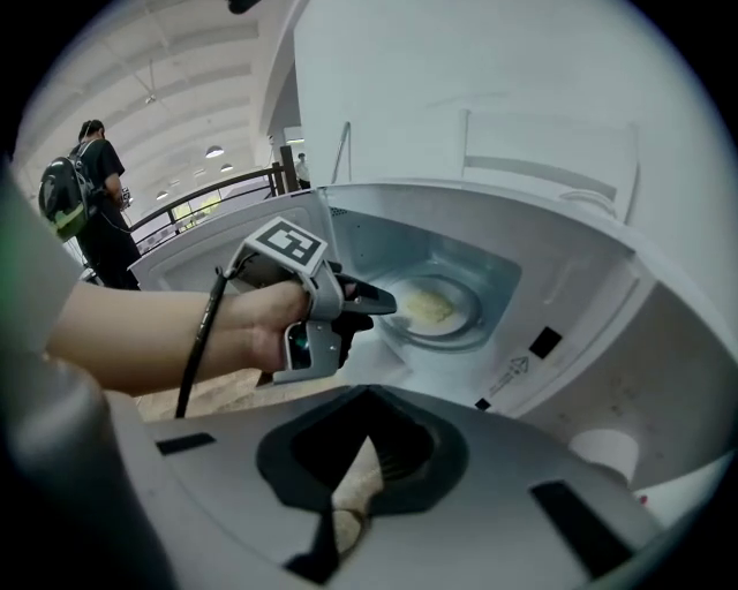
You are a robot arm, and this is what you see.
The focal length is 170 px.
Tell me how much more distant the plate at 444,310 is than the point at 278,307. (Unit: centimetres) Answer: 16.1 centimetres
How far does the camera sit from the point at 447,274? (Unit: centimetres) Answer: 38.5 centimetres
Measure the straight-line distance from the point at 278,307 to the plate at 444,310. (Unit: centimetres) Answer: 26.2 centimetres
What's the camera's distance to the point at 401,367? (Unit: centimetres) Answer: 24.4 centimetres
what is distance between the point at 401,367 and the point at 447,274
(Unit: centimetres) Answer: 24.9 centimetres
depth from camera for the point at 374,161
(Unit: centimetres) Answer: 57.1 centimetres
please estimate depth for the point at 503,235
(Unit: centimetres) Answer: 7.6 centimetres
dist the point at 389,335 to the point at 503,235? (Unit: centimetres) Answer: 23.0 centimetres
